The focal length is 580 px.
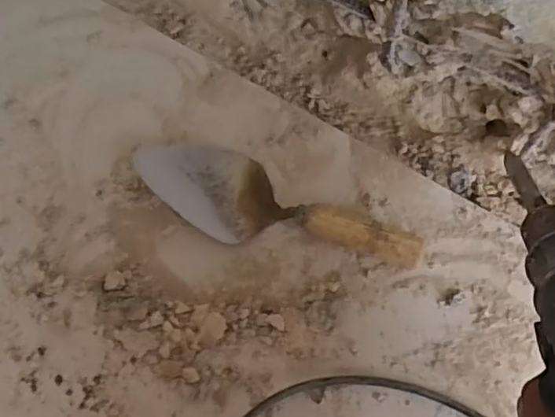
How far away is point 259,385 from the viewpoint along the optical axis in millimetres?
574

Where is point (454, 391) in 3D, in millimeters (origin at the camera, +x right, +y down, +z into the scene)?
(171, 176, 559)

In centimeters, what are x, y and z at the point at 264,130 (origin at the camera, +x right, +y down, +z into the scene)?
(-1.4, -8.4, 62.4)

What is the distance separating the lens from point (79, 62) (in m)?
0.669

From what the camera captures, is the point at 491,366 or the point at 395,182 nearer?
the point at 491,366

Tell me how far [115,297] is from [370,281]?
0.263 meters

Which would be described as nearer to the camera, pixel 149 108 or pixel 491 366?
pixel 491 366

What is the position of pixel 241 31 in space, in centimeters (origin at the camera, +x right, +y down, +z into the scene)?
(-4.1, -20.2, 66.5)

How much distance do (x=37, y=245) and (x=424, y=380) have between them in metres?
0.424

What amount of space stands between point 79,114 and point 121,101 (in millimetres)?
49

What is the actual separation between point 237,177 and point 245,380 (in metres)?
0.204

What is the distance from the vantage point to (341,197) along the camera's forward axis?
0.615 meters

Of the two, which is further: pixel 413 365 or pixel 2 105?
pixel 2 105

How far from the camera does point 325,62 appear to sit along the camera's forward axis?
0.636 meters

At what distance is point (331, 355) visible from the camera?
57.0 centimetres

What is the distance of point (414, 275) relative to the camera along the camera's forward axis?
584 millimetres

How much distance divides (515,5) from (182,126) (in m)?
0.360

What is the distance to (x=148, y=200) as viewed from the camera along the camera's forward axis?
62.3 cm

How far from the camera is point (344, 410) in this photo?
56.3 cm

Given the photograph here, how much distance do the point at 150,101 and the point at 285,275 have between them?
0.243 meters

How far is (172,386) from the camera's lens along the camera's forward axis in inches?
22.91
